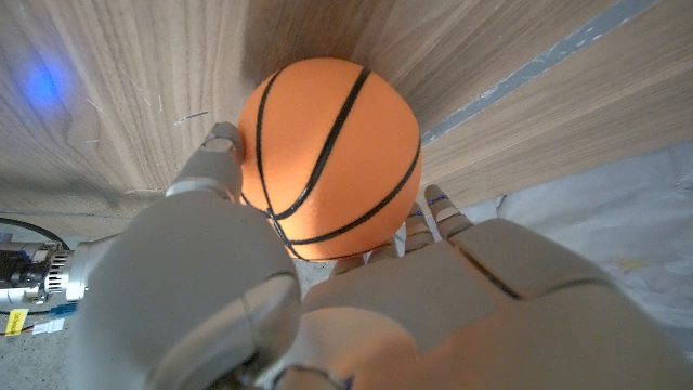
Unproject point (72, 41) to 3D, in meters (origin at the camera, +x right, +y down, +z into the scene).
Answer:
(-0.145, -0.079, 0.130)

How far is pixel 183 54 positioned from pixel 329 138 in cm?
11.2

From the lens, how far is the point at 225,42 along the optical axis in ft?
0.440

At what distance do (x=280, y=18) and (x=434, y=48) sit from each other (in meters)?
0.089

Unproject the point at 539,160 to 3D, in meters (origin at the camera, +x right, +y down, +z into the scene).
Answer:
(0.239, -0.045, 0.290)

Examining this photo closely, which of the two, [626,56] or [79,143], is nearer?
[626,56]

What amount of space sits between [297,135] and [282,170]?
0.047ft

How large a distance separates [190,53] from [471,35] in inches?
6.37

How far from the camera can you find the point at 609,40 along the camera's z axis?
14.4 centimetres

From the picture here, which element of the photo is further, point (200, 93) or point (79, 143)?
point (79, 143)

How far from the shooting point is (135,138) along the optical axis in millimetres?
214

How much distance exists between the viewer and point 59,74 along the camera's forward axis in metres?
0.149

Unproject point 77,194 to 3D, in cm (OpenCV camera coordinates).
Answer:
(-35.5, -0.9, 32.4)

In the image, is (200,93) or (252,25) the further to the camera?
(200,93)

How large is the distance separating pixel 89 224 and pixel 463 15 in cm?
65.5

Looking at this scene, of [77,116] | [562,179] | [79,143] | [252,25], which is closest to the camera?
[252,25]

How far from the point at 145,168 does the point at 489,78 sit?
338 mm

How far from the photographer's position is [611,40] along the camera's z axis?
14.4 cm

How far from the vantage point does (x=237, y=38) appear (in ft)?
0.433

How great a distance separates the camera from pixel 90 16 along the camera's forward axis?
0.118 metres

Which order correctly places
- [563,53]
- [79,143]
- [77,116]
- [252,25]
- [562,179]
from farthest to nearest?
[562,179], [79,143], [77,116], [563,53], [252,25]

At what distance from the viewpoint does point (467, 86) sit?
0.173 m

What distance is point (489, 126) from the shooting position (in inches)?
8.66
